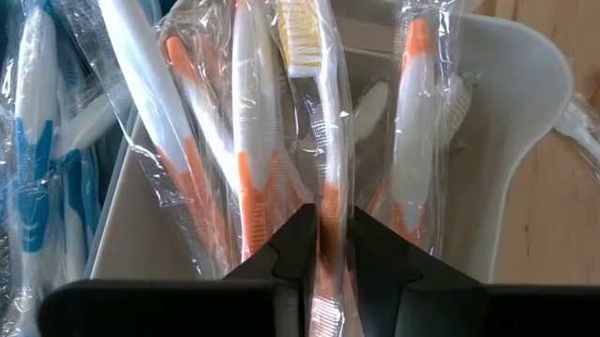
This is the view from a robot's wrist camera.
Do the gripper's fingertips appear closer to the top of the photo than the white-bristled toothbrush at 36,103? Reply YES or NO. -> NO
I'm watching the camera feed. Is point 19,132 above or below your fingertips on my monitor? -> above
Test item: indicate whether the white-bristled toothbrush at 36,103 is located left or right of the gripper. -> left
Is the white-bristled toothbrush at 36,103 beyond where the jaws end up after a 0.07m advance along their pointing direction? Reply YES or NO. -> NO
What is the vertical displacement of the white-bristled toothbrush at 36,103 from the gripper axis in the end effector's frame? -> 0.038m up
